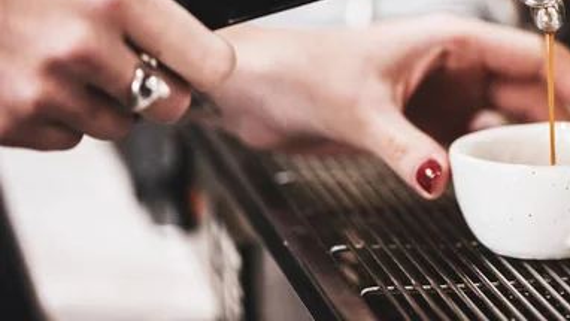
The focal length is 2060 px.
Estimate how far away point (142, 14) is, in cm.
69.4
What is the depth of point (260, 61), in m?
0.862
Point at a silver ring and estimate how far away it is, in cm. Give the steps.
Pixel: (146, 85)
Edge pixels: (142, 111), (151, 57)
Apparent size = √((151 - 142)² + (111 - 57)²) = 55 px
Actual size ≈ 1.9 cm
Distance = focal length · actual size / apparent size = 2060 · 1.9 / 55 = 71.2 cm
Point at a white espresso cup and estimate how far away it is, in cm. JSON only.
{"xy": [549, 191], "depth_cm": 69.0}
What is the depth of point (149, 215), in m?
1.012
